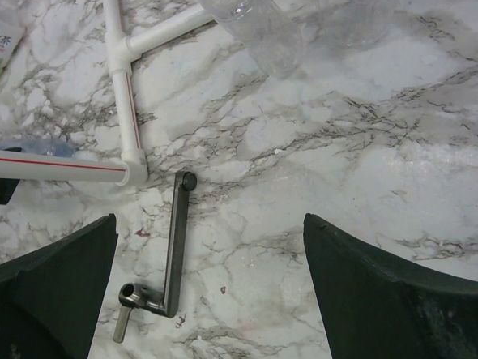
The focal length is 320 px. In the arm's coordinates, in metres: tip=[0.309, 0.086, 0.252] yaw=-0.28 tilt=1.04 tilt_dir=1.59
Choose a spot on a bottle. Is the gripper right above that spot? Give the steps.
Bottle: pixel (243, 8)
Going straight down, the gripper lands at: (313, 214)
Gap right in the picture ~ -0.016 m
Gap up in the picture ~ 0.163 m
Picture right, in the arm's axes = (cos(yaw), sin(yaw)) = (cos(-0.28), sin(-0.28)) = (0.961, -0.276)
Picture up, in the arm's axes = (-sin(yaw), cos(yaw)) = (0.276, 0.961)
Move = gap right * picture right + gap up * picture up = -0.016 * (0.961, -0.276) + 0.163 * (0.276, 0.961) = (0.030, 0.161) m
Target = tip + move = (0.309, 0.086) + (0.030, 0.161) = (0.339, 0.247) m
Distance to move = sqrt(0.030**2 + 0.161**2) = 0.164 m
Lined up (within 0.02 m)? 0.164 >= 0.02, so no
